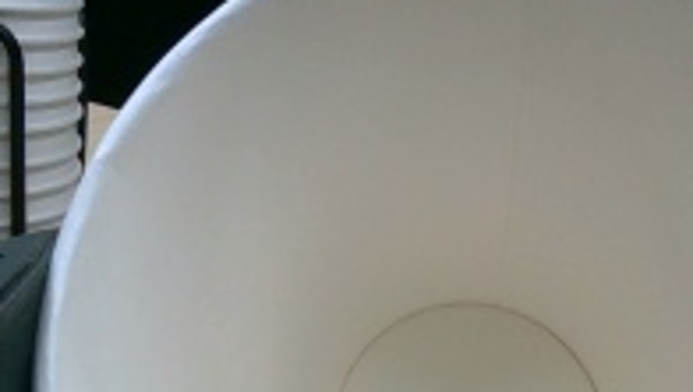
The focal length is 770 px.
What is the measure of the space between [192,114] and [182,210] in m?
0.01

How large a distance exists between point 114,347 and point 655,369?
6.7cm

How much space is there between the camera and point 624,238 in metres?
0.10

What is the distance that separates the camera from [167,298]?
9.1cm

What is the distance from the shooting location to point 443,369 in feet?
0.44

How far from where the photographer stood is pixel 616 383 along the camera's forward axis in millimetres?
110

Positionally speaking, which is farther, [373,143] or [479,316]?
[479,316]

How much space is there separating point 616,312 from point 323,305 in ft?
0.14

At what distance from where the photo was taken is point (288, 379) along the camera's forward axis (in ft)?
0.39

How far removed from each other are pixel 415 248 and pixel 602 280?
28 mm

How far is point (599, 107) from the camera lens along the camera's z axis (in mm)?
91

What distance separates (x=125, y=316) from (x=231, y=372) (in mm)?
23

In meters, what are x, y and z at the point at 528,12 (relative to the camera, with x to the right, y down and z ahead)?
(0.021, -0.021, 0.089)

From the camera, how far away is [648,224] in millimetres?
95

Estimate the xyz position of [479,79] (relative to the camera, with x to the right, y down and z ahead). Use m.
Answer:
(0.016, -0.014, 0.095)

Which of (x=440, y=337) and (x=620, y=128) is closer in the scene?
(x=620, y=128)

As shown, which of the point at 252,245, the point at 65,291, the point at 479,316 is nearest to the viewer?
the point at 65,291

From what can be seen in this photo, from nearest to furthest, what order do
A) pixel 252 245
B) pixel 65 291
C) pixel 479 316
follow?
pixel 65 291
pixel 252 245
pixel 479 316

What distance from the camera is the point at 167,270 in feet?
0.30

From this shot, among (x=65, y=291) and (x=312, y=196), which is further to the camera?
(x=312, y=196)

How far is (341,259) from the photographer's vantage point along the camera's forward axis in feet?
0.38

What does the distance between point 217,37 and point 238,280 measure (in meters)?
0.03

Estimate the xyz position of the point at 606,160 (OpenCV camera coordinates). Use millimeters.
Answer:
(32, -4, 95)
